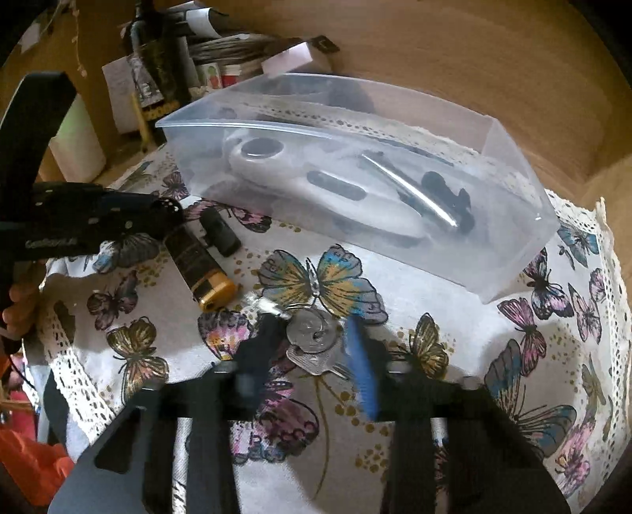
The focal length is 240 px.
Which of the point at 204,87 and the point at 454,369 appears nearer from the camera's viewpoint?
the point at 454,369

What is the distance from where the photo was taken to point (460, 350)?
110mm

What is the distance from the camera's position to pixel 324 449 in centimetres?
8.6

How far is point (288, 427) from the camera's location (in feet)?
0.305

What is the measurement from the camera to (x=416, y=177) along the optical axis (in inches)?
3.78

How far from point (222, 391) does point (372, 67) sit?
0.380 metres

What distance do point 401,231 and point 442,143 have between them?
0.192m

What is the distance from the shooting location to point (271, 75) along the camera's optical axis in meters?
0.215

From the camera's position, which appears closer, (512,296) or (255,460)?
(255,460)

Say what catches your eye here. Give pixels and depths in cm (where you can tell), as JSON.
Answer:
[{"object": "dark bottle", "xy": [158, 79], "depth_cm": 19.7}, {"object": "clear plastic bin", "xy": [514, 245]}, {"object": "small black block", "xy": [221, 233], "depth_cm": 15.7}, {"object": "metal rod", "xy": [411, 190], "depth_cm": 10.3}]

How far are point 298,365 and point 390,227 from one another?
0.087m

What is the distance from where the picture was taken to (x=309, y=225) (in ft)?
0.523

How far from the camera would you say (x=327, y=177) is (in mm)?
121

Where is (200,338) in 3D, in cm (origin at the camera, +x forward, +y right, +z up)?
(11.9, -6.0, -4.2)

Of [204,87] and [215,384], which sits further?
[204,87]

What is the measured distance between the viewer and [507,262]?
0.100m

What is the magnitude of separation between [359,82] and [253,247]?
0.628 feet

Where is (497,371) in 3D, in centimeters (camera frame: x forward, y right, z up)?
(9.9, 10.9, -6.3)
